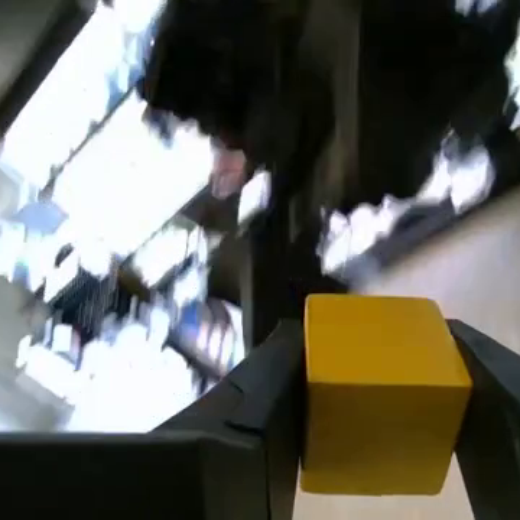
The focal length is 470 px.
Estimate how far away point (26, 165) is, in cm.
345.4
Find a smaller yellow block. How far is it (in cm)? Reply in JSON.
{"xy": [390, 383], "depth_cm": 7.8}
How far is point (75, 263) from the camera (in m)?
2.27
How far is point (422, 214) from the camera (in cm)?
68.0
